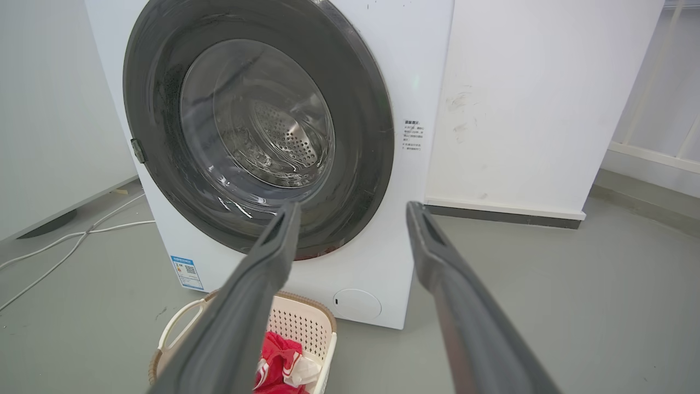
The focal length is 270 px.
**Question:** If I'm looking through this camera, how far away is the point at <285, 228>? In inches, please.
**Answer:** Approx. 3.8 inches

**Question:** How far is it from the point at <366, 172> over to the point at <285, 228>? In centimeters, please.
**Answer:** Approx. 32.8 centimeters

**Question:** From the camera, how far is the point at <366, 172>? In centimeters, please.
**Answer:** Approx. 41.8 centimeters

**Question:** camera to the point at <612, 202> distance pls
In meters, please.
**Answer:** Approx. 1.207 meters

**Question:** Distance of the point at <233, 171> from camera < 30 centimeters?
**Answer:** Nope

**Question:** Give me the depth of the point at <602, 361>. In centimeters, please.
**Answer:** Approx. 58.0 centimeters

